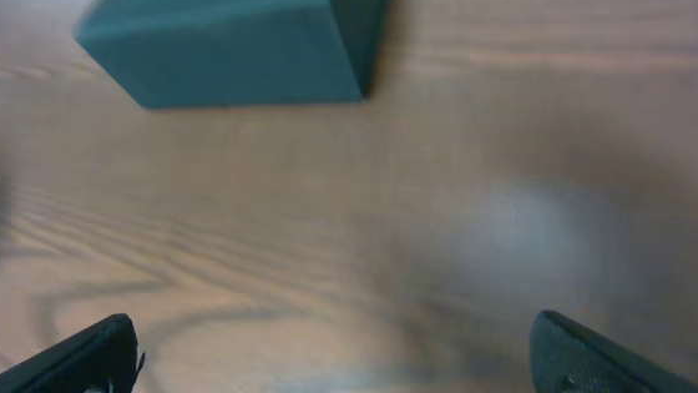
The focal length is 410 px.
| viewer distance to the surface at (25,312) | 269mm |
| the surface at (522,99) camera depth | 257mm |
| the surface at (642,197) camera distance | 210mm |
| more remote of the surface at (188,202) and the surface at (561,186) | the surface at (188,202) |
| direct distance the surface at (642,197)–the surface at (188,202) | 272mm |
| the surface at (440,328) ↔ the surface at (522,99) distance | 151mm |
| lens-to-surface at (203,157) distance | 301mm |
